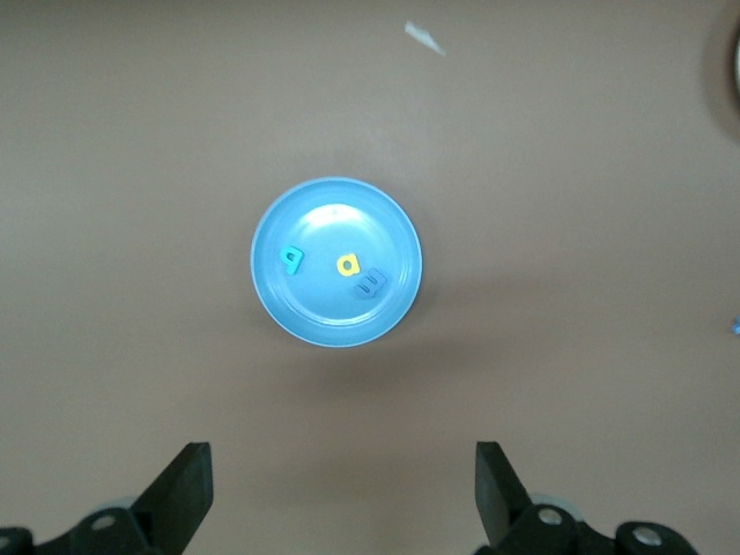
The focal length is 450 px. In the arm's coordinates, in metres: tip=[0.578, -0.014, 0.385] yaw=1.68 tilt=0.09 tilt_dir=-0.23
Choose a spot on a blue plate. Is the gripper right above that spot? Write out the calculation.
Blue plate: at (335, 245)
Going straight down, the gripper lands at: (374, 279)
Offset right in the image ≈ -0.045 m
Offset up in the image ≈ 0.040 m
Image right, in the arm's axes = (cos(yaw), sin(yaw)) = (cos(1.68), sin(1.68)) = (-0.109, 0.994)
Image up, in the arm's axes = (-sin(yaw), cos(yaw)) = (-0.994, -0.109)
Move = offset right × image right + offset up × image up = -0.045 × (-0.109, 0.994) + 0.040 × (-0.994, -0.109) = (-0.035, -0.049) m
Target = tip + move = (0.578, -0.014) + (-0.035, -0.049) = (0.543, -0.063) m
Distance to move = √((-0.035)² + (-0.049)²) = 0.060 m
Lined up (within 0.02 m)? 0.060 ≥ 0.02, so no
